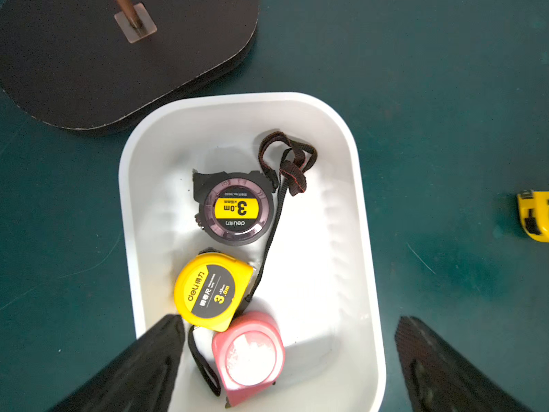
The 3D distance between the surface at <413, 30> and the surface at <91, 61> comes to 31.3 cm.
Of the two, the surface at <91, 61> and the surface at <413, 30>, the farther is the surface at <413, 30>.
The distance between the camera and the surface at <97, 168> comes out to 21.1 cm.
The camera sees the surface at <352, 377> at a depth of 18.9 cm.
